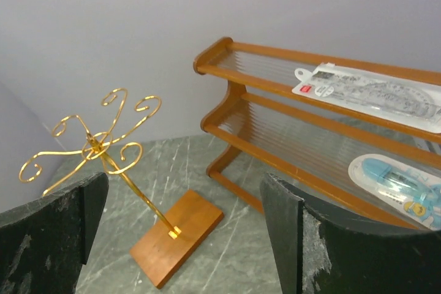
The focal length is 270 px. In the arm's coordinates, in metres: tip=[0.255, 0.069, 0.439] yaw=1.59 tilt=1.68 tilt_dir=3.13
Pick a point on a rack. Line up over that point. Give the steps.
Rack: pixel (97, 144)
Spot straight below the gripper: (239, 272)
Error right in the picture ≈ -0.195 m
Error up in the picture ≈ 0.208 m
Picture right, in the arm's axes = (cos(yaw), sin(yaw)) = (cos(1.59), sin(1.59)) = (-0.019, 1.000)
Picture up, in the arm's axes = (-sin(yaw), cos(yaw)) = (-1.000, -0.019)
Move = error right × picture right + error up × picture up = -0.195 × (-0.019, 1.000) + 0.208 × (-1.000, -0.019) = (-0.204, -0.199) m
Target = tip + move = (0.255, 0.069) + (-0.204, -0.199) = (0.051, -0.130) m
Length of the move = √((-0.204)² + (-0.199)²) = 0.285 m
Already lined up (within 0.02 m)? 0.285 ≥ 0.02, so no
